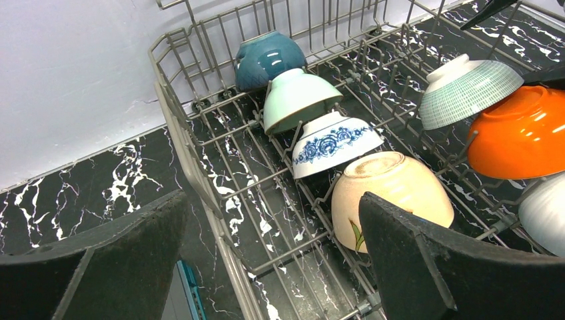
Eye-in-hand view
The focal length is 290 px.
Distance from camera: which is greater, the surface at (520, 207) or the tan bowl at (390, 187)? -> The farther one is the surface at (520, 207).
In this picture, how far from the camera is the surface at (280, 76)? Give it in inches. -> Estimated at 15.5 in.
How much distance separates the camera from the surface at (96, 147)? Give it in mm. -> Roughly 495 mm.
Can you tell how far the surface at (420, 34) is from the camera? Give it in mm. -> Around 589 mm.
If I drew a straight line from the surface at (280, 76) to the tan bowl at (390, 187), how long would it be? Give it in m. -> Roughly 0.220 m in a straight line.
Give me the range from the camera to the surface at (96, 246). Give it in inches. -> Depth: 3.0 in.
